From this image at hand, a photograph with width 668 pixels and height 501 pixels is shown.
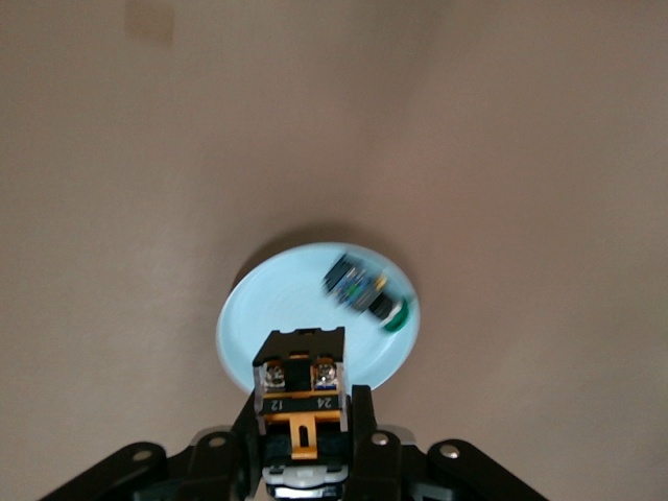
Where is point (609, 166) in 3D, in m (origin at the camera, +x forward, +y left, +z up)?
(0.360, -0.244, 0.079)

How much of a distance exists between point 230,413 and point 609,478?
55.9 centimetres

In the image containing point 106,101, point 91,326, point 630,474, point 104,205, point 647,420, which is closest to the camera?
point 106,101

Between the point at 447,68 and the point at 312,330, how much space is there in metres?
0.242

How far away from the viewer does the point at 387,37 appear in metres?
0.288

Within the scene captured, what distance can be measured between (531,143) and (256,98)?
22.9 cm

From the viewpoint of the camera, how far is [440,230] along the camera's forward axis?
0.364 metres

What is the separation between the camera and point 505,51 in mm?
304

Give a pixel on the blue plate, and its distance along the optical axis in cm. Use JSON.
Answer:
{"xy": [245, 325], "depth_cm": 37.4}

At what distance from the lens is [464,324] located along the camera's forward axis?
417 millimetres

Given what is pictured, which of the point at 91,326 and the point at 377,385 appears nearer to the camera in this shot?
the point at 91,326

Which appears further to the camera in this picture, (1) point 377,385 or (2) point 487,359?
(2) point 487,359

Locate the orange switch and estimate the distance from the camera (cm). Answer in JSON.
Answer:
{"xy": [301, 388], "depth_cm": 13.1}

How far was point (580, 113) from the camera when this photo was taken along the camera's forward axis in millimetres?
334

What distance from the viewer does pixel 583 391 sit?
49.2 centimetres

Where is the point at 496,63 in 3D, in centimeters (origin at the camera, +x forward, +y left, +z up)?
(30.7, -12.1, 14.7)

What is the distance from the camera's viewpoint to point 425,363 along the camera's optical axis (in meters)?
0.432

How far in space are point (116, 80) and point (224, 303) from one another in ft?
0.632

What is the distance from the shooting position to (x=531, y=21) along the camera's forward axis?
297 millimetres
